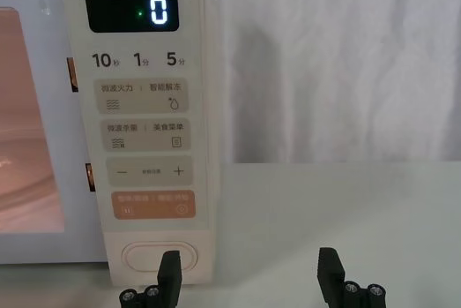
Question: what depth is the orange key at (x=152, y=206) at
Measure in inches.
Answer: 9.8

